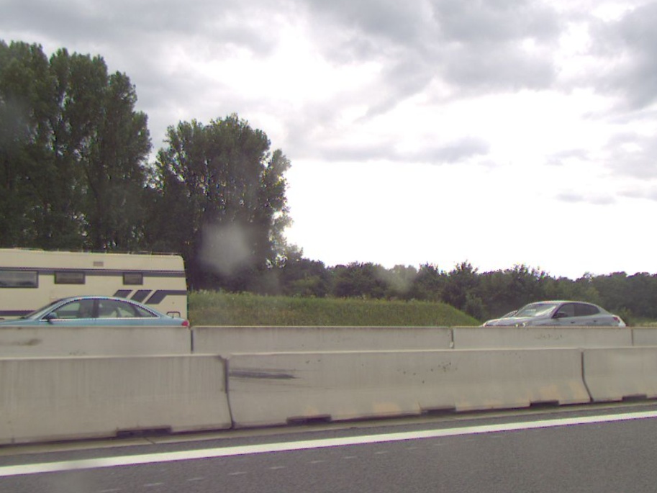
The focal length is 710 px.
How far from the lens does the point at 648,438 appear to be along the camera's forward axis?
7.88m

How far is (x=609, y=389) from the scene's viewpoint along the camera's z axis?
11.3 m

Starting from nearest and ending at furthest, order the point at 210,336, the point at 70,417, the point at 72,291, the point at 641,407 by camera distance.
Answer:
the point at 70,417, the point at 641,407, the point at 210,336, the point at 72,291

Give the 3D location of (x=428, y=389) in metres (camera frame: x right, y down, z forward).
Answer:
(1.33, 1.85, 9.54)

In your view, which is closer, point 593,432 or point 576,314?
point 593,432

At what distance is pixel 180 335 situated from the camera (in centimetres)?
1236

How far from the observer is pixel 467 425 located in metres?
8.33

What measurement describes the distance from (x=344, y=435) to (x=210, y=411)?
1555 mm

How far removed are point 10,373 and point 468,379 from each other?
6.05 metres

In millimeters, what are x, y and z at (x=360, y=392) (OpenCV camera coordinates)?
(403, 1786, 8963)

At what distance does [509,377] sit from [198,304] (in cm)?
1785

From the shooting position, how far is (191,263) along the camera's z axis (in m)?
26.6

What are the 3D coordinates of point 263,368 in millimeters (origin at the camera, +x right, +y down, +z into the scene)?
(-776, 1396, 8289)

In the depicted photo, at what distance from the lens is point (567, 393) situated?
10806 mm

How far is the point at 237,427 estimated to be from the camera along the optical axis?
26.0 ft

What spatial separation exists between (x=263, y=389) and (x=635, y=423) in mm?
4645

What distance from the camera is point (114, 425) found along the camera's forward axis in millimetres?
7167

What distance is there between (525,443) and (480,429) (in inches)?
29.2

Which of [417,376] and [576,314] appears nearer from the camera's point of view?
[417,376]

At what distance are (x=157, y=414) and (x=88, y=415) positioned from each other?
2.64ft

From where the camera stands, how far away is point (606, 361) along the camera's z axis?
1155 centimetres

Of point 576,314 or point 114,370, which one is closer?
point 114,370

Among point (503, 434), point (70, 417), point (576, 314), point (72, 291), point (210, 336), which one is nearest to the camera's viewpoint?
point (70, 417)
